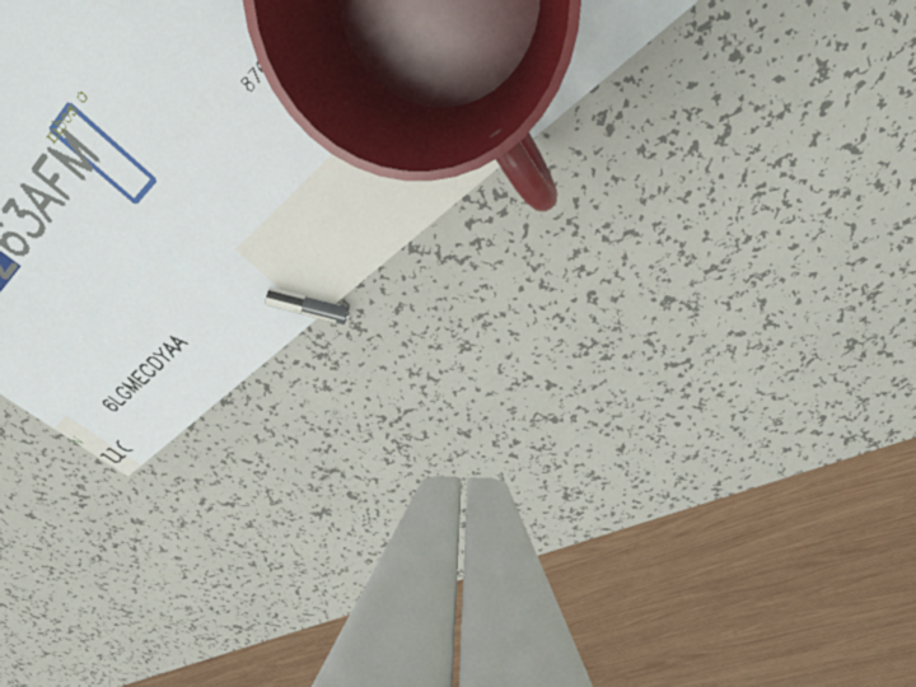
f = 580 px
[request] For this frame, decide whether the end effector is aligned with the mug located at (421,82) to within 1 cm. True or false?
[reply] false
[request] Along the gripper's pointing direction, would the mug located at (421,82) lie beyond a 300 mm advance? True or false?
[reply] false
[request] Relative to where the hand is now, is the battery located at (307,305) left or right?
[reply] left
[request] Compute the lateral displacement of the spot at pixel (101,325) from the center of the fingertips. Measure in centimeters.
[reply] left by 22.0 cm
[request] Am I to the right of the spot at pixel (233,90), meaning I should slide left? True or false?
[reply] true
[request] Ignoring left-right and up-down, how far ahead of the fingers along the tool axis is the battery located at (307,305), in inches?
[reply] approximately 8.1 in
